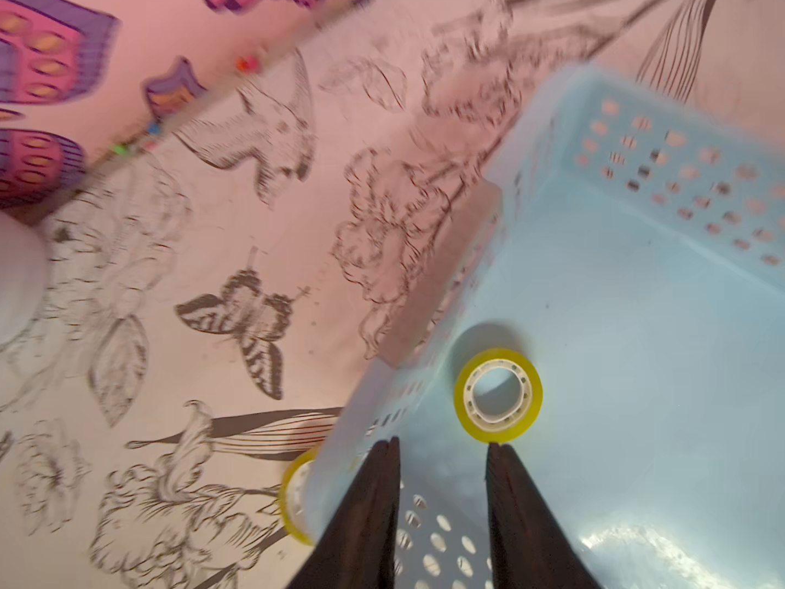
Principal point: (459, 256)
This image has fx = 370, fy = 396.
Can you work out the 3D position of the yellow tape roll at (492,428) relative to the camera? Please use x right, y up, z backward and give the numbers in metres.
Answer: [0.026, -0.089, -0.200]
